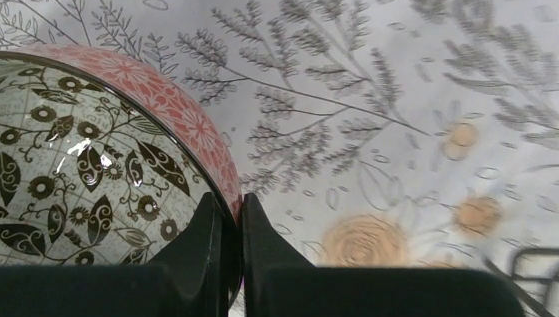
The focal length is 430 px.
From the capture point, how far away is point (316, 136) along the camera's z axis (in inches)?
7.85

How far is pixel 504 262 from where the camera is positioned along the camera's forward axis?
211mm

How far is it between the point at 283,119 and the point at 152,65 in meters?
0.065

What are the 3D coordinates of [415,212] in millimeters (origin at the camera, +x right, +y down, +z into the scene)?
(63, 25, 206)

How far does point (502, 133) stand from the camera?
0.201 m

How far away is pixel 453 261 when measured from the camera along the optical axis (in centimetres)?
21.0

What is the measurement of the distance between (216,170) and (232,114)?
8.1 cm

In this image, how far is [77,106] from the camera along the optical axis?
0.531ft

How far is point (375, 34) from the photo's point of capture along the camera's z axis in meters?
0.193

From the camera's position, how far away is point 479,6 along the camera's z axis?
0.631 ft

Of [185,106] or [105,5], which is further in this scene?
[105,5]

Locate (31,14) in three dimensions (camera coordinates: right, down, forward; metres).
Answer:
(-0.115, -0.067, 0.187)

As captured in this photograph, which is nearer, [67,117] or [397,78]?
[67,117]

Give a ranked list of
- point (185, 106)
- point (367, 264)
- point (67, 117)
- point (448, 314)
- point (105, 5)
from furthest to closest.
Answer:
point (367, 264), point (105, 5), point (67, 117), point (185, 106), point (448, 314)

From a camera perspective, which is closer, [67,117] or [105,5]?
[67,117]

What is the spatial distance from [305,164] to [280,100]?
0.032 metres

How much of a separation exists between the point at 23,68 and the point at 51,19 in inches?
2.51

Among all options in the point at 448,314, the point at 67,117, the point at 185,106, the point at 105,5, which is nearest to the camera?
the point at 448,314

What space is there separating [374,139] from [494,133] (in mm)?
53

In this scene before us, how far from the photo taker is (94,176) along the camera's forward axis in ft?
0.576

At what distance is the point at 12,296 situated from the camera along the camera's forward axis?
0.031m

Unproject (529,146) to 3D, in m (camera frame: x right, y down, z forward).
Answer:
(0.112, -0.006, 0.203)

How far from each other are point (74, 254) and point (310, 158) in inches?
4.38
